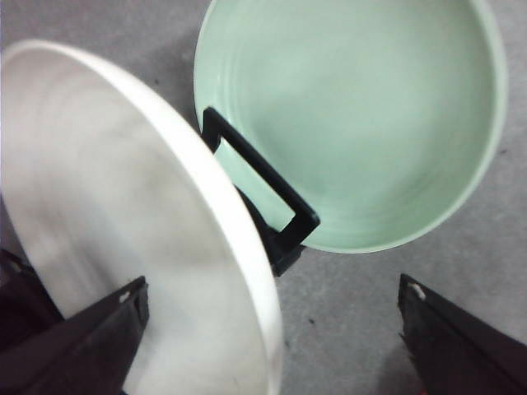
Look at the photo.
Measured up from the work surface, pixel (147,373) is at 3.4 cm.
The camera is 29.7 cm above the work surface.
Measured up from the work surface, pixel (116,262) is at 5.5 cm.
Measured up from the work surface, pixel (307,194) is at 3.6 cm.
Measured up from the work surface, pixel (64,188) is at 7.0 cm.
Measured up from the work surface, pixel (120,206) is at 9.0 cm.
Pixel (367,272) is 0.0 cm above the work surface.
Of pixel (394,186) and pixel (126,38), pixel (126,38) is lower.
